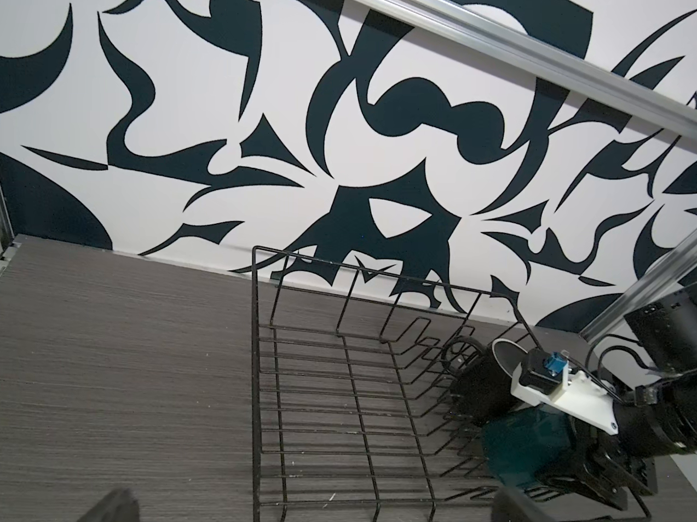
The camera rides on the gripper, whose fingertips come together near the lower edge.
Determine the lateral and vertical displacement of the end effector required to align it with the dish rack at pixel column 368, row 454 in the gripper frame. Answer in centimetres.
7.8cm right / 27.9cm down
